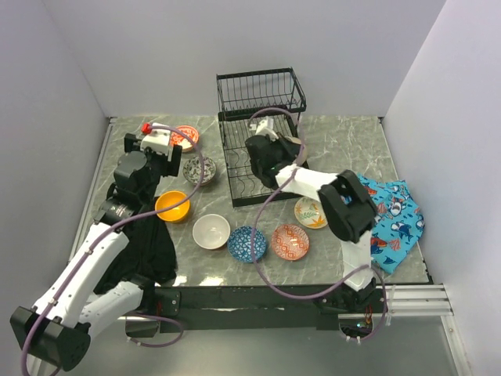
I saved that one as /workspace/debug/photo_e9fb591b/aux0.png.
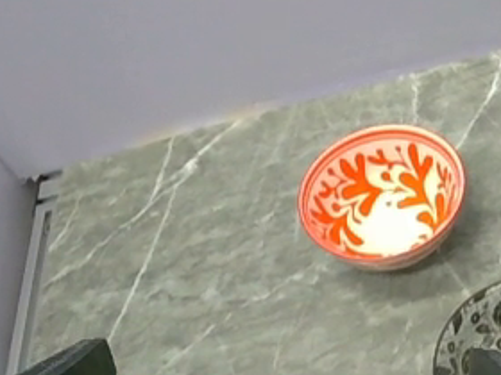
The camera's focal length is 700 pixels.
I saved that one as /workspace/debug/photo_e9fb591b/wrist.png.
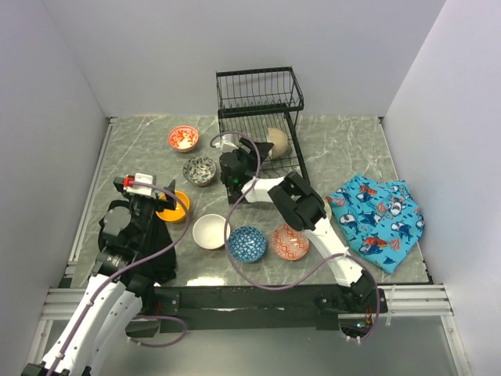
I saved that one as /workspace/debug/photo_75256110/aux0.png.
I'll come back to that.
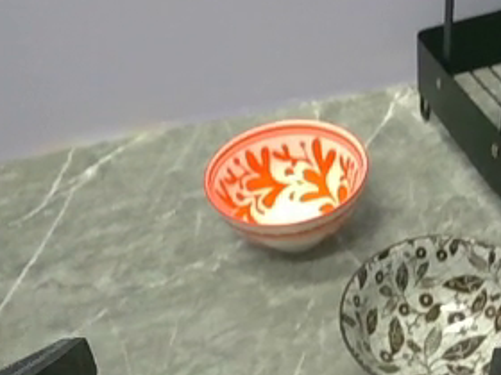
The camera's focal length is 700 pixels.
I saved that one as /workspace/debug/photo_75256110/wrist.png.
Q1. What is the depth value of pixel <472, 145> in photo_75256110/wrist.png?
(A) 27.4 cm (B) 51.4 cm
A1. (B) 51.4 cm

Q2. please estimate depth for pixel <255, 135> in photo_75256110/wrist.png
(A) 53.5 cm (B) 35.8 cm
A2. (A) 53.5 cm

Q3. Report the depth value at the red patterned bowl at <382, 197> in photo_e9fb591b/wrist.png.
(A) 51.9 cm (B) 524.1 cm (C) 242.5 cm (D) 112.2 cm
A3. (A) 51.9 cm

